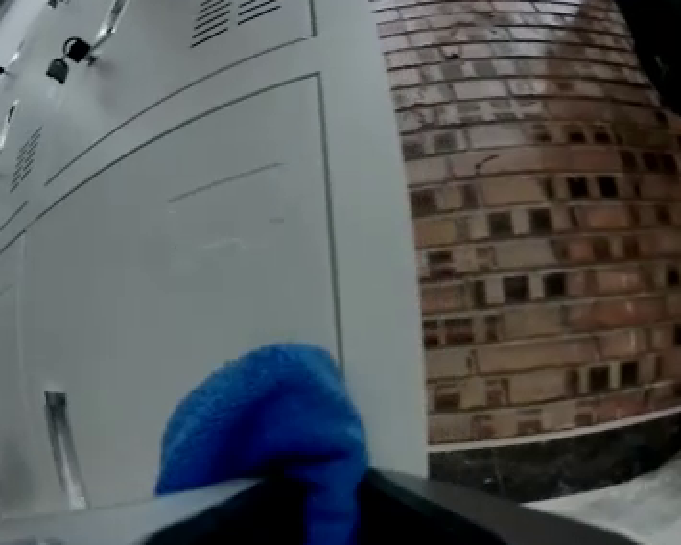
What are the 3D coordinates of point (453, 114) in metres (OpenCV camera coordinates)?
(0.235, -0.338, 0.572)

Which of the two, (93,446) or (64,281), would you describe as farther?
(64,281)

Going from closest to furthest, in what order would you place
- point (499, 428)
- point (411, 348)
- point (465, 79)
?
point (411, 348) → point (499, 428) → point (465, 79)

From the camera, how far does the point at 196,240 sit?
131mm

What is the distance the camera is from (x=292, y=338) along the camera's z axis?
11.1 centimetres

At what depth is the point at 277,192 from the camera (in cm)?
12.5

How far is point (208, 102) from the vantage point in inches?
5.82

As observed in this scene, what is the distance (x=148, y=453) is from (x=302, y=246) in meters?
0.139

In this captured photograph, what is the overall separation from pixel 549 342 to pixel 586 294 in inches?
4.60

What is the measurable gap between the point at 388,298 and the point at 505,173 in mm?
558

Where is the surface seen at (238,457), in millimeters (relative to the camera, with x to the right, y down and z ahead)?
(-32, 56, 74)

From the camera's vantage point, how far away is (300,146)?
0.414 feet

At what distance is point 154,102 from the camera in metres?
0.163

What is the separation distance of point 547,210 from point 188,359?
0.620 metres

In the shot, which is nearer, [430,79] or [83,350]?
[83,350]

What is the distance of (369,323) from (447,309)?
450mm

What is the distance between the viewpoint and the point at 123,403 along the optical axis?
129 mm

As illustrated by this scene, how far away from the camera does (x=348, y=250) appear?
4.42 inches

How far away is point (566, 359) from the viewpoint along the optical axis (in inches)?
17.31

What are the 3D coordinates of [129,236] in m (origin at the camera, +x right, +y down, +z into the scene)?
(-0.120, -0.024, 0.146)

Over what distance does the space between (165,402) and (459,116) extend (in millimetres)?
684

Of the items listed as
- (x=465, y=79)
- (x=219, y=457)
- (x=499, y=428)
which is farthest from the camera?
(x=465, y=79)

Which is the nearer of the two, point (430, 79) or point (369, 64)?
point (369, 64)
